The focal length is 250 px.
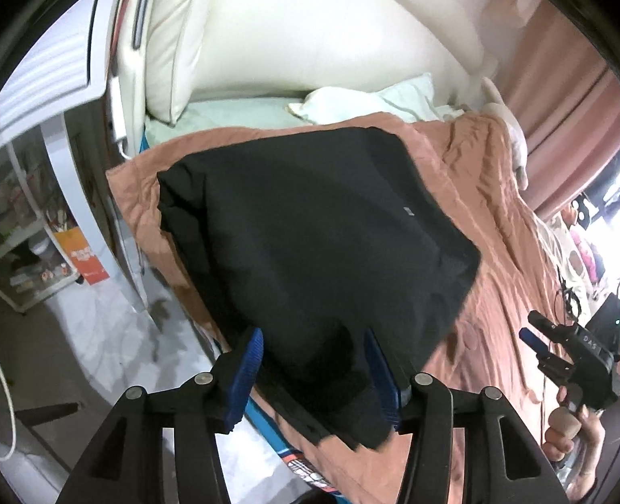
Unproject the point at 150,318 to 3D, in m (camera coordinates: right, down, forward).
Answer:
(-0.436, 0.175, 0.558)

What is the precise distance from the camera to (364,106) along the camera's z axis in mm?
549

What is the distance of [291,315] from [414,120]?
801 mm

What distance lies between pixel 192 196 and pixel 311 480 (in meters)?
0.469

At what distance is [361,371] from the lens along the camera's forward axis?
13.5 cm

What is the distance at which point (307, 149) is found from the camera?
0.773 feet

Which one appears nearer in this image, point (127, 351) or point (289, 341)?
point (289, 341)

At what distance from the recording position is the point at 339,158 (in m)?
0.249

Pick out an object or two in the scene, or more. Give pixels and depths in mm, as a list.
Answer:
- black garment (309,244): 168 mm

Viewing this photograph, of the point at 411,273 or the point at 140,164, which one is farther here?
the point at 140,164

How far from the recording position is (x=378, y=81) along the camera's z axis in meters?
0.599

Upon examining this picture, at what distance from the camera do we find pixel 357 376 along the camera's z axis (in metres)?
0.134

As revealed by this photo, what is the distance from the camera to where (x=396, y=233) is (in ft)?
0.692

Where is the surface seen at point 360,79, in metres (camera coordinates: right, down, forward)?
(0.140, -0.485, 0.562)

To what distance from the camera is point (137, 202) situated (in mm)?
242

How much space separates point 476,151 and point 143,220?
93.5cm

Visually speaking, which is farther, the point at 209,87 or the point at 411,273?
the point at 209,87

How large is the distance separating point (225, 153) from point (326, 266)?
0.418 ft
